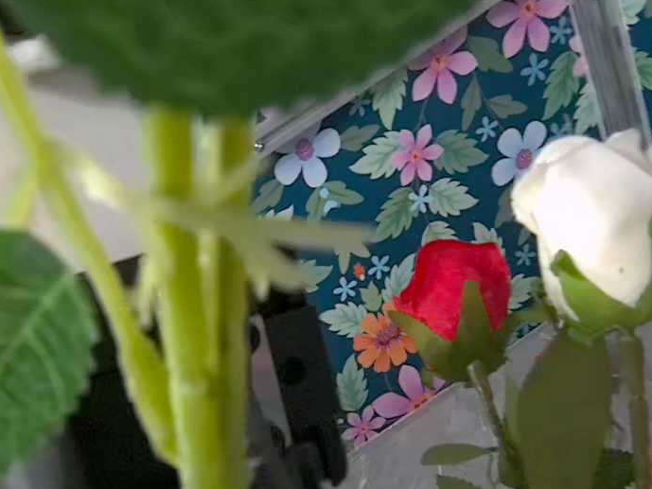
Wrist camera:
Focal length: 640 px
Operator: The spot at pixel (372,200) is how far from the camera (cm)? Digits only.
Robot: 85.1
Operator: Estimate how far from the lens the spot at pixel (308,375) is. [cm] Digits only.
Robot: 16.7
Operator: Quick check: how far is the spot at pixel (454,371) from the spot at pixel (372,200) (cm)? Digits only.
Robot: 55.3
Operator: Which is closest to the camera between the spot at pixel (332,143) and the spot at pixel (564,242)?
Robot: spot at pixel (564,242)
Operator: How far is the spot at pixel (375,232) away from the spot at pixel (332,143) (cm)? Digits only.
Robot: 12.4
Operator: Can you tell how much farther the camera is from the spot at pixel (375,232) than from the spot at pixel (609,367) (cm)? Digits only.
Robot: 62.4
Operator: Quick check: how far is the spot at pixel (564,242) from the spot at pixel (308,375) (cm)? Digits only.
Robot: 9.6
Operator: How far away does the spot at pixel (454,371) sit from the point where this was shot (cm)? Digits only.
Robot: 30.8
